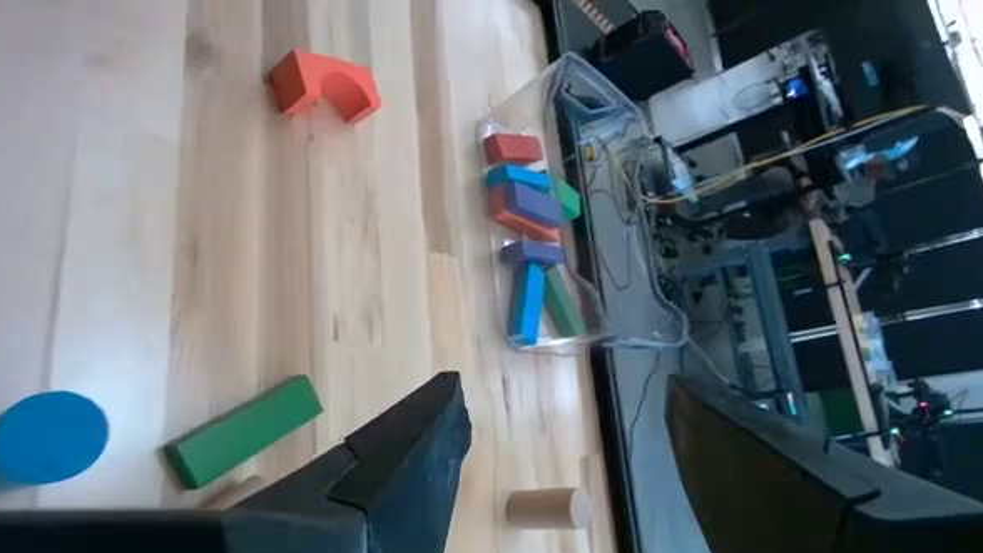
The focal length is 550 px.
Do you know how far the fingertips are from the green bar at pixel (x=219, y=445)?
221 millimeters

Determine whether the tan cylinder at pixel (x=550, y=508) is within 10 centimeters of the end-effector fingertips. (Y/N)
N

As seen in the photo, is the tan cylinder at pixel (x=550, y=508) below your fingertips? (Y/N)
Y

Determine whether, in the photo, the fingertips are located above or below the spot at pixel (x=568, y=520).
above

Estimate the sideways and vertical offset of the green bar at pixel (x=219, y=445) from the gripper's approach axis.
left 157 millimeters, down 98 millimeters

